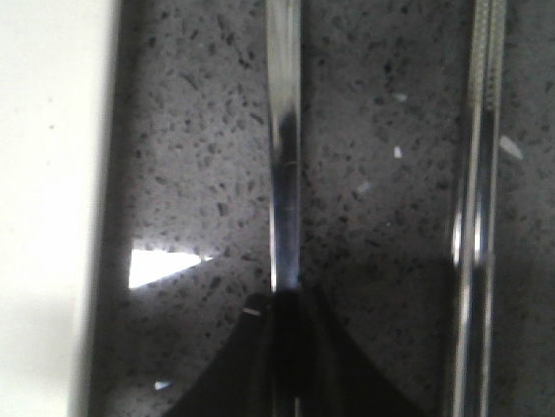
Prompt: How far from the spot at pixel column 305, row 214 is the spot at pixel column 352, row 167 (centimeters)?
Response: 1.7

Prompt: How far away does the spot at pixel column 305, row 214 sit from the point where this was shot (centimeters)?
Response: 12.5

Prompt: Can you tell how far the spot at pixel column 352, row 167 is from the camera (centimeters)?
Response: 12.4

